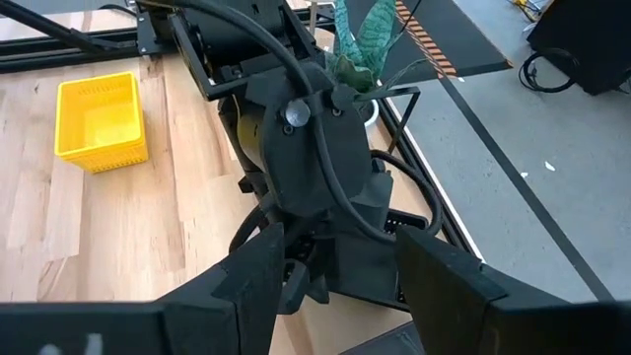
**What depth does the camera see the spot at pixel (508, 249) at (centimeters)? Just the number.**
147.7

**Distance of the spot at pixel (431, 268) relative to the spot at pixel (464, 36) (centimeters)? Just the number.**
283.4

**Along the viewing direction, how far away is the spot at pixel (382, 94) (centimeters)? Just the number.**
40.2

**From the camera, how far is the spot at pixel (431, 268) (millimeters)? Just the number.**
79

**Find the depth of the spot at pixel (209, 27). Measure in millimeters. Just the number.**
188

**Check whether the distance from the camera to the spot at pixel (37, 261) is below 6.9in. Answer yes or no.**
No

